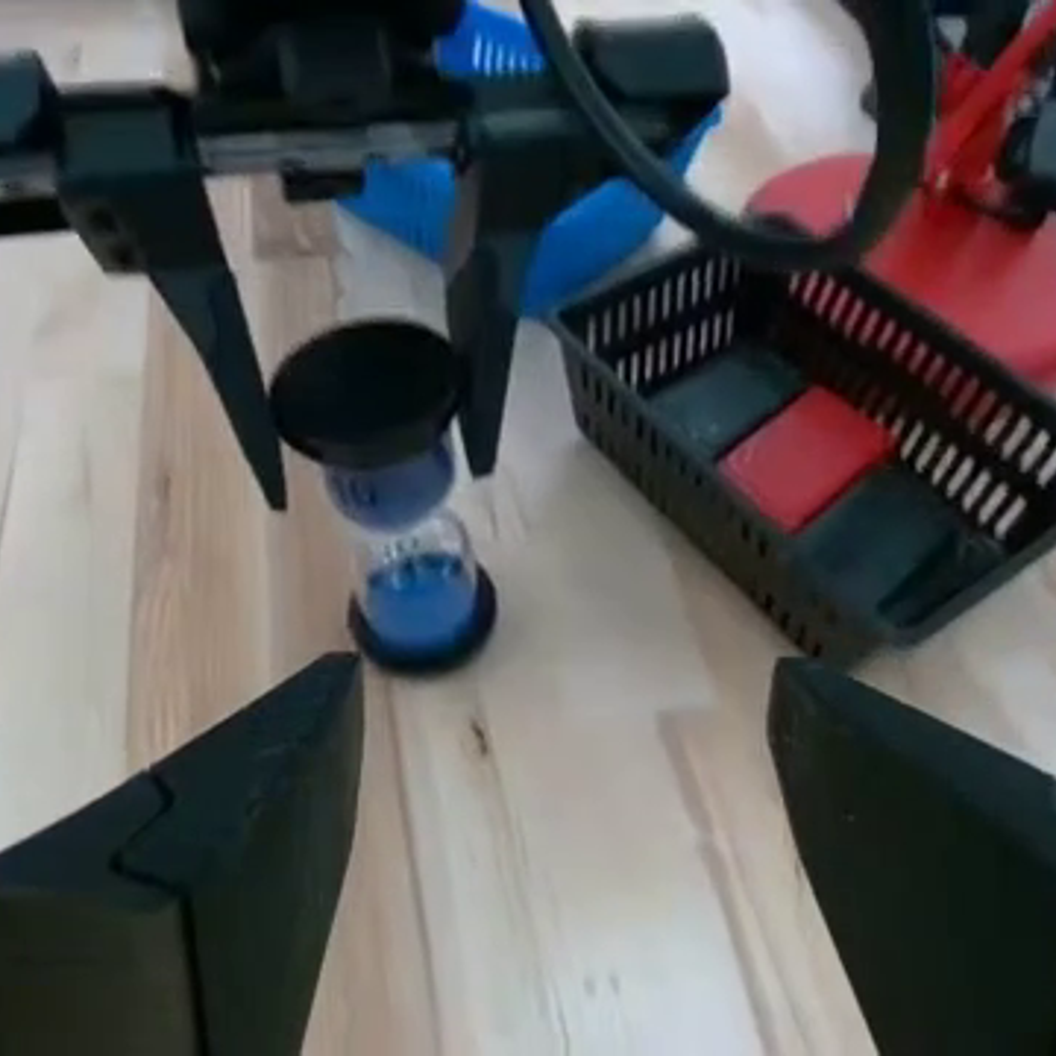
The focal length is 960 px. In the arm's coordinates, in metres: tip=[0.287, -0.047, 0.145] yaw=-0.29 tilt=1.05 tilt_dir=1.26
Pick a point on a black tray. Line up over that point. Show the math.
Black tray: pixel (831, 473)
Going straight down, the gripper lands at: (501, 1024)
Gap right in the picture ≈ 0.111 m
Gap up in the picture ≈ 0.164 m
Picture right, in the arm's axes = (cos(yaw), sin(yaw)) = (cos(-0.29), sin(-0.29)) = (0.958, -0.286)
Picture up, in the arm's axes = (-sin(yaw), cos(yaw)) = (0.286, 0.958)
Move = gap right × picture right + gap up × picture up = 0.111 × (0.958, -0.286) + 0.164 × (0.286, 0.958) = (0.153, 0.125) m
Target = tip + move = (0.287, -0.047) + (0.153, 0.125) = (0.440, 0.078) m
Length of the move = √(0.153² + 0.125²) = 0.198 m
Lined up to begin with (within 0.02 m)? 0.198 ≥ 0.02, so no
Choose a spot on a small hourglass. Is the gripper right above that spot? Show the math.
Small hourglass: pixel (394, 508)
Going straight down, the gripper lands at: (501, 1024)
Gap right in the picture ≈ -0.030 m
Gap up in the picture ≈ 0.096 m
Picture right, in the arm's axes = (cos(yaw), sin(yaw)) = (cos(-0.29), sin(-0.29)) = (0.958, -0.286)
Picture up, in the arm's axes = (-sin(yaw), cos(yaw)) = (0.286, 0.958)
Move = gap right × picture right + gap up × picture up = -0.030 × (0.958, -0.286) + 0.096 × (0.286, 0.958) = (-0.001, 0.101) m
Target = tip + move = (0.287, -0.047) + (-0.001, 0.101) = (0.286, 0.054) m
Length of the move = √((-0.001)² + 0.101²) = 0.101 m
Lined up (within 0.02 m)? 0.101 ≥ 0.02, so no
